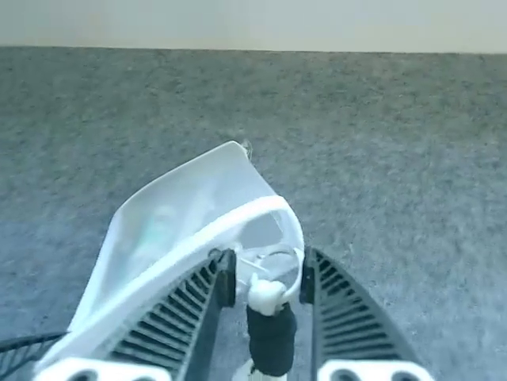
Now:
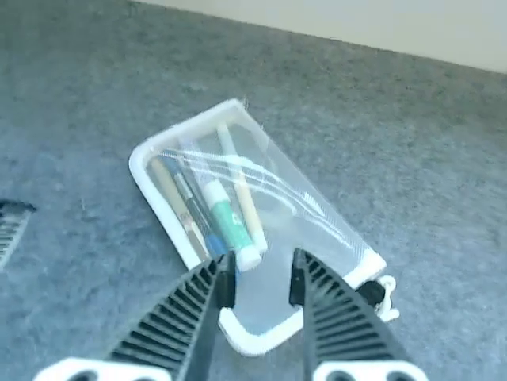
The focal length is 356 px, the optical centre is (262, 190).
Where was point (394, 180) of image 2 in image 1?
[482, 212]
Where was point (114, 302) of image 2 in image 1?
out of view
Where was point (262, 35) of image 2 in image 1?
[299, 61]
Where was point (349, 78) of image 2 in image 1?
[406, 93]
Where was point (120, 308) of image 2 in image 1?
out of view
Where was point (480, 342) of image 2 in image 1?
out of view
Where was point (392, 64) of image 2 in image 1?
[455, 69]
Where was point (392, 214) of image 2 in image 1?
[487, 258]
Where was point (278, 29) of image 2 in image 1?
[316, 52]
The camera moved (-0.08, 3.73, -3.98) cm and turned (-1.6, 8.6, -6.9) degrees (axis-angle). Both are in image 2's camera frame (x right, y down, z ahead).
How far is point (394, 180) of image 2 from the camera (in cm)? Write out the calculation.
In image 1: (482, 212)
Lens distortion: small
Corrected for the turn = (482, 212) rotated by (1.6, -8.6, 6.9) degrees = (410, 222)
Parallax in y = 222 - 180 = 42 px
Pixels from centre = 222 - 190 = 32 px
Depth = (focal length × move down - pixels from centre × move ahead) / parallax = (356 × 3.73 - 32 × (-3.98)) / 42 = (1327.88 - (-127.36)) / 42 = 1455.24 / 42 = 34.6 cm
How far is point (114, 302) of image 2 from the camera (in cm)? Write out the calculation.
In image 1: out of view, so can't triangulate
Depth ≈ 27.4 cm
